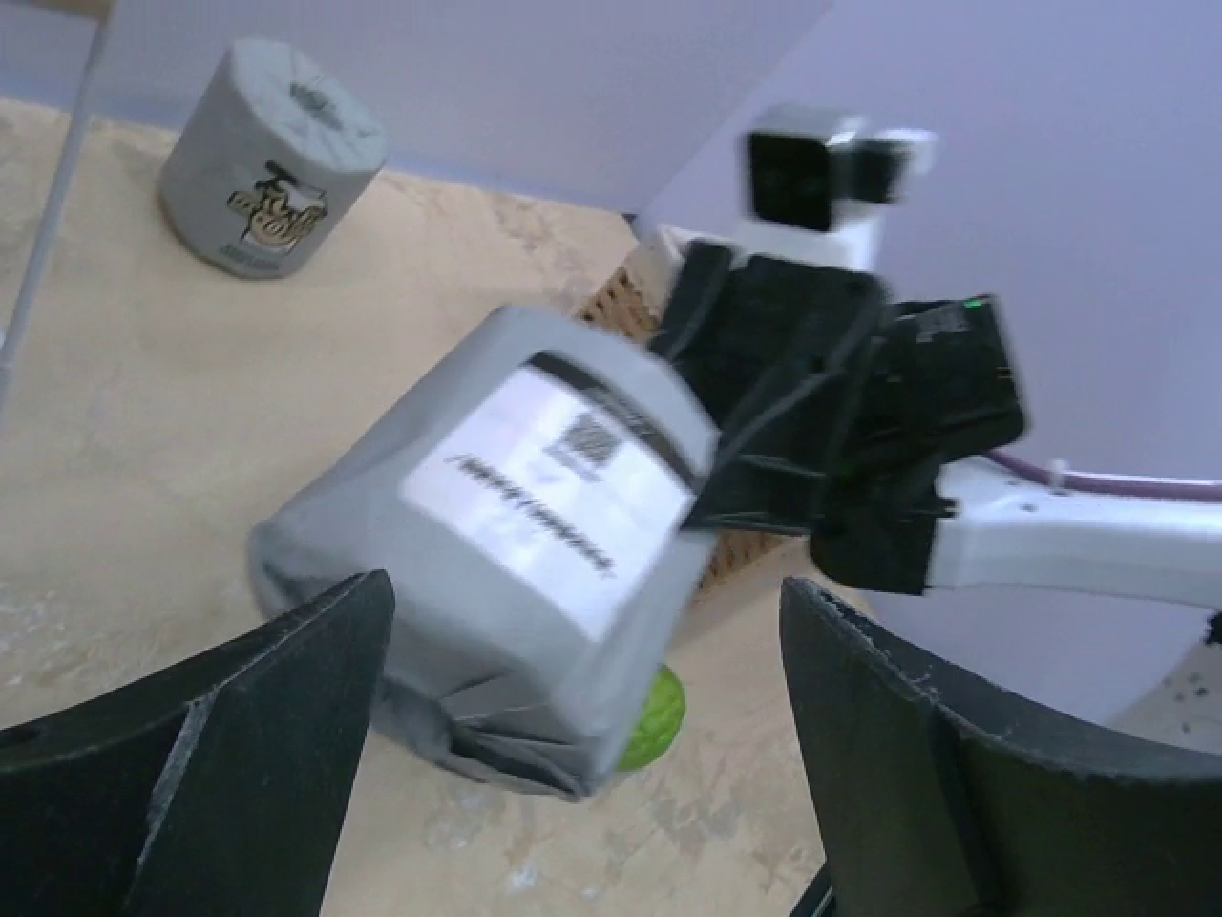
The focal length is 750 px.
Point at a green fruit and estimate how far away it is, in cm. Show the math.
Pixel: (663, 707)
Edges: (639, 768), (677, 680)
Size in pixels = sqrt((677 - 639)^2 + (768 - 680)^2) = 96 px
Physical size: about 5.9 cm
Distance = focal length * physical size / size in pixels = 750 * 5.9 / 96 = 46.1 cm
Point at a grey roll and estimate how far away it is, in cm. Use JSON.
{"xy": [277, 151], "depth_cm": 43.9}
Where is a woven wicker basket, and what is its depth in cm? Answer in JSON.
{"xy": [631, 304], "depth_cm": 57.2}
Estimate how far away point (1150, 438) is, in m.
0.715
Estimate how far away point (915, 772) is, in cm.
8.0
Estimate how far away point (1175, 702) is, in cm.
42.9
